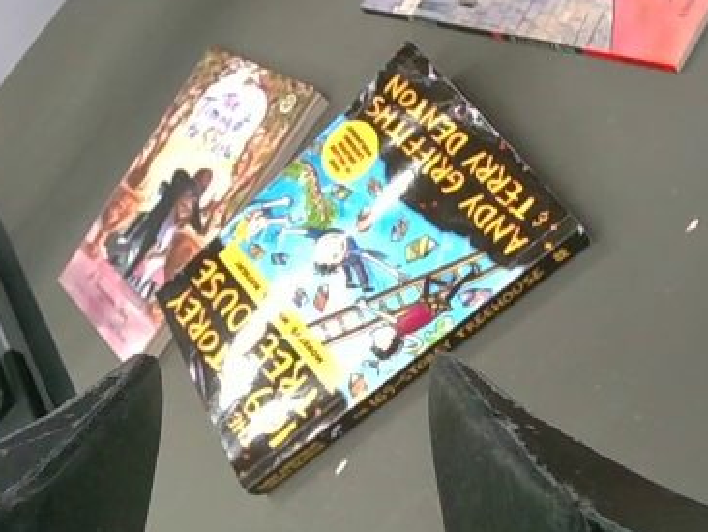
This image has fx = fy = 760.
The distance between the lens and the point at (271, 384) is 37 centimetres.
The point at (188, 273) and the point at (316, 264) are 8 centimetres apart.
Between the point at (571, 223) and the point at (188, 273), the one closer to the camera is the point at (571, 223).
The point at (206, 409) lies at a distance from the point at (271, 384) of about 4 centimetres.
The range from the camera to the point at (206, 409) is 38 centimetres.
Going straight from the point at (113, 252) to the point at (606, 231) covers 32 centimetres.
